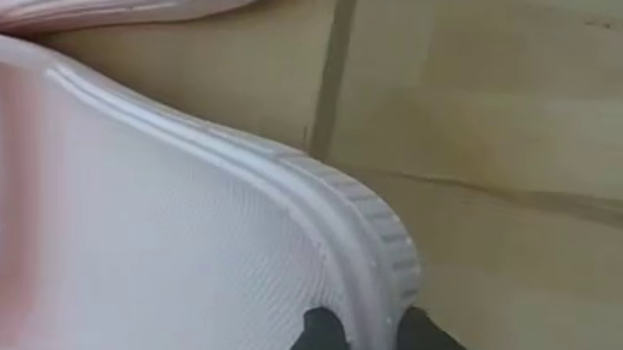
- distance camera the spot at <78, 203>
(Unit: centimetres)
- It's about 17.7 cm away.
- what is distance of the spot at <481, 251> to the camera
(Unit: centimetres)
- It's 27.6 cm away.
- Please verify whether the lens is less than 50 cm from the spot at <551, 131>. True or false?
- True.
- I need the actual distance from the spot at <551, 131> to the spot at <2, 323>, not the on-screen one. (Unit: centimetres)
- Around 24.4 cm.
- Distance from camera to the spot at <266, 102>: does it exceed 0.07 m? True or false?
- True.
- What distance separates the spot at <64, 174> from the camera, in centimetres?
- Its depth is about 17.9 cm.
